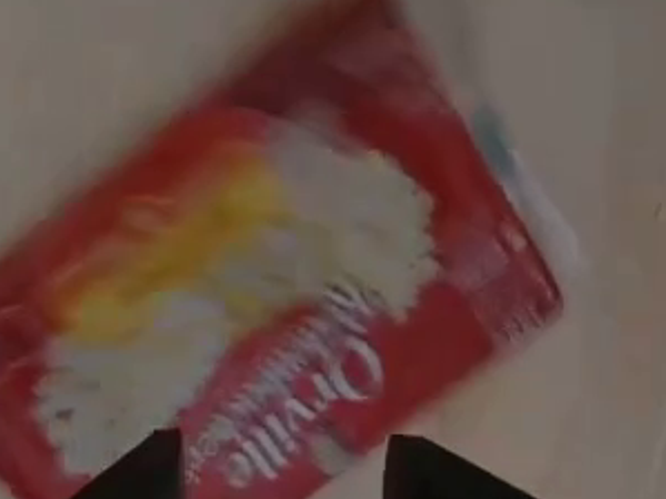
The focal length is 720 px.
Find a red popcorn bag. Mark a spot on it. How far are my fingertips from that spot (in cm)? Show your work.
Where the fingertips would meet: pixel (296, 469), depth ≈ 11.0 cm
Red popcorn bag: pixel (281, 279), depth ≈ 19.4 cm
Ahead = object depth − fingertip depth = 19.4 − 11.0 = 8.4 cm
Right of the fingertips ≈ 0.4 cm
Down from the fingertips ≈ -3.6 cm
Straight-line distance = √(ahead² + right² + down²) = √(8.4² + 0.4² + (-3.6)²) = 9.1 cm
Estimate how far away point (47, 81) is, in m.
0.169
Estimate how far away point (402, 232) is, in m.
0.198
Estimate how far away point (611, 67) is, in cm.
20.0
